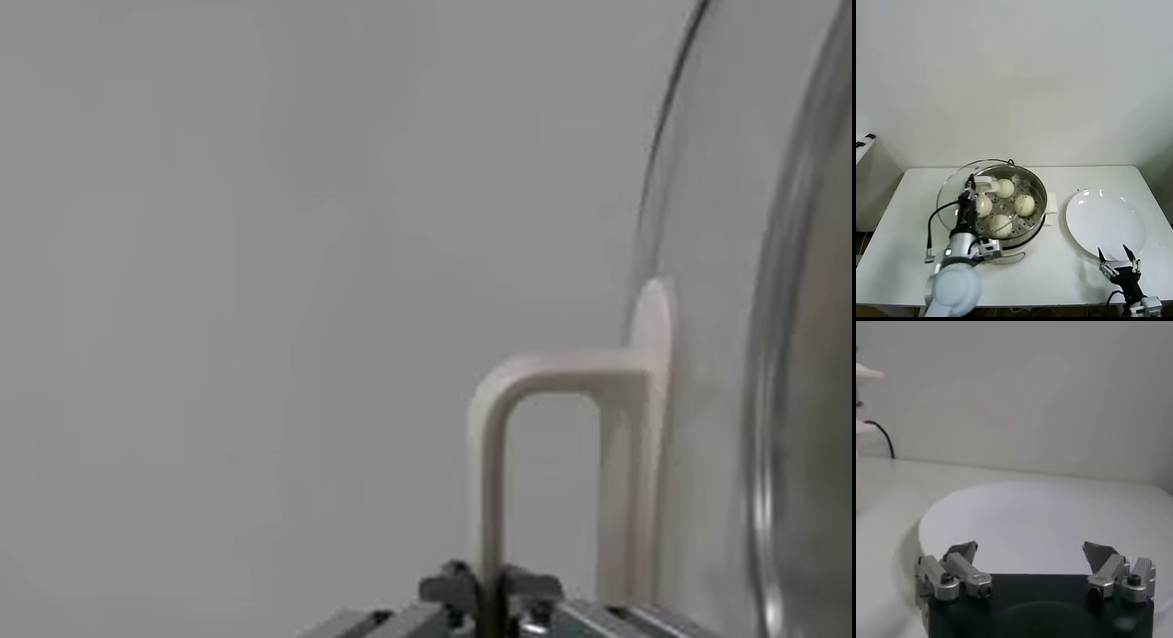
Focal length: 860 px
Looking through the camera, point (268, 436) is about 56.0 centimeters away.
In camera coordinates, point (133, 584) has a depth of 56.8 centimeters.
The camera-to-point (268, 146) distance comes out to 54.3 centimeters.
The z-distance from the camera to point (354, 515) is 56.6 centimeters.
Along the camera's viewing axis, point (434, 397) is 55.7 centimeters out.
